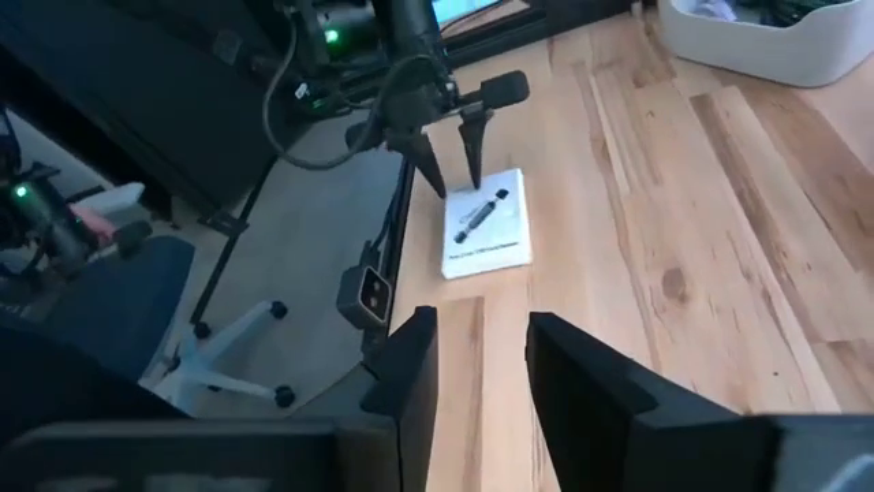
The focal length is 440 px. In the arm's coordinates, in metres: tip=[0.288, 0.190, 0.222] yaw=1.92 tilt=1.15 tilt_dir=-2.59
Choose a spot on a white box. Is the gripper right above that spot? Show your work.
White box: pixel (486, 231)
Going straight down, the gripper lands: below the image
Offset right in the image ≈ -0.063 m
Offset up in the image ≈ 0.244 m
Image right, in the arm's axes = (cos(yaw), sin(yaw)) = (cos(1.92), sin(1.92)) = (-0.342, 0.940)
Image up, in the arm's axes = (-sin(yaw), cos(yaw)) = (-0.940, -0.342)
Move = offset right × image right + offset up × image up = -0.063 × (-0.342, 0.940) + 0.244 × (-0.940, -0.342) = (-0.208, -0.143) m
Goal = tip + move = (0.288, 0.190) + (-0.208, -0.143) = (0.080, 0.047) m
Length of the move = √((-0.208)² + (-0.143)²) = 0.252 m
Lined up (within 0.02 m)? 0.252 ≥ 0.02, so no
